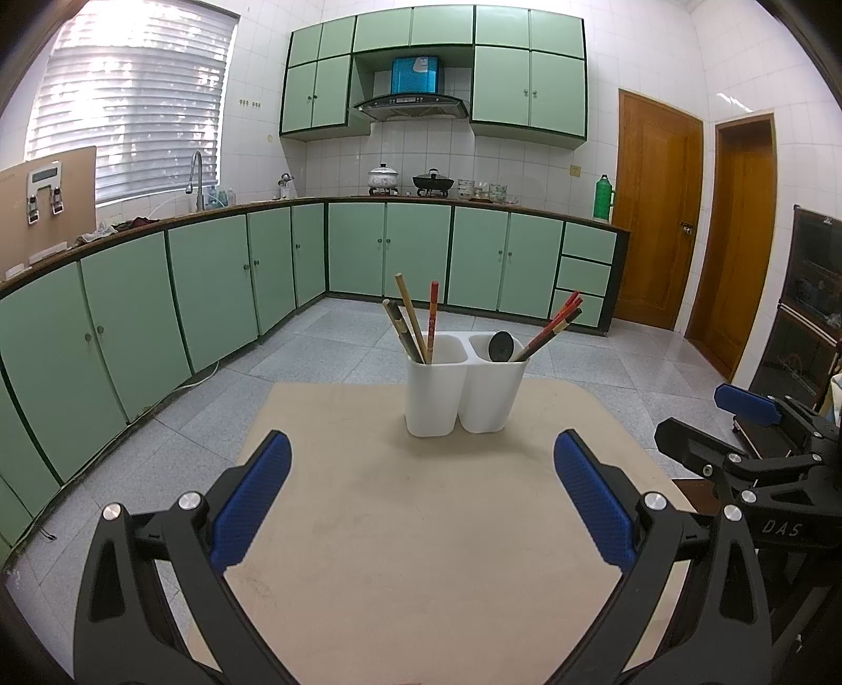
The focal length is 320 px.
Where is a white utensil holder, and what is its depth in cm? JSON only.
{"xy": [474, 389], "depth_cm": 39.4}
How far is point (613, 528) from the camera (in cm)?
6.8
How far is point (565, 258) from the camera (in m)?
1.94
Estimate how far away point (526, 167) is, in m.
2.21
